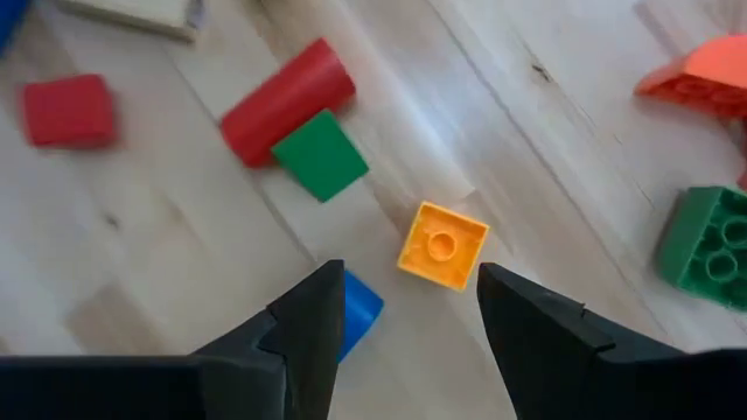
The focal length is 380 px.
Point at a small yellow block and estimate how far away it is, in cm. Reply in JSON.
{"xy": [447, 235], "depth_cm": 16.7}
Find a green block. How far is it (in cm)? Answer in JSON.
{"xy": [318, 153], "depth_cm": 17.3}
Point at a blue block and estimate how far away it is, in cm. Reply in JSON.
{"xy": [364, 303], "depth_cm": 17.5}
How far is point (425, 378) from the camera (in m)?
0.192
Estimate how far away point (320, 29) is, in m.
0.188
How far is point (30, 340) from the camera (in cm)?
20.5
